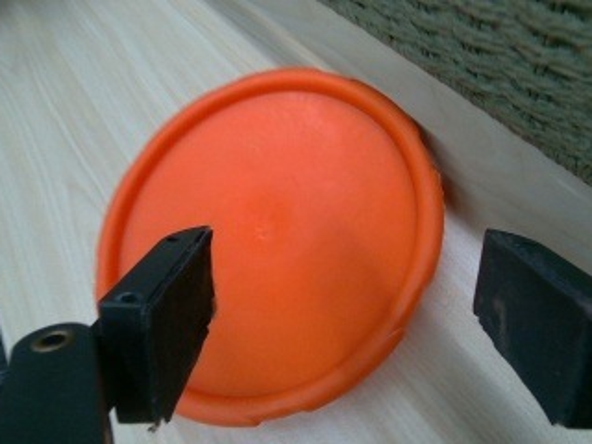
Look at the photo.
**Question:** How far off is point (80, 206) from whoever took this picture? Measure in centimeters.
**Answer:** 23.1 cm.

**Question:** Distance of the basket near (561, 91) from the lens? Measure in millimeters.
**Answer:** Maybe 123 mm.

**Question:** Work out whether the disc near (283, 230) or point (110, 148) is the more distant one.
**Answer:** Point (110, 148) lies farther out.

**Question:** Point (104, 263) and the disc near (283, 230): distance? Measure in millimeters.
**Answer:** Best guess: 84 mm.

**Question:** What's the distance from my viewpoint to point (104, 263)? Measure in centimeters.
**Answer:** Close to 18.3 cm.

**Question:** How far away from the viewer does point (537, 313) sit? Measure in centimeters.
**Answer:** I'd say 7.5 cm.

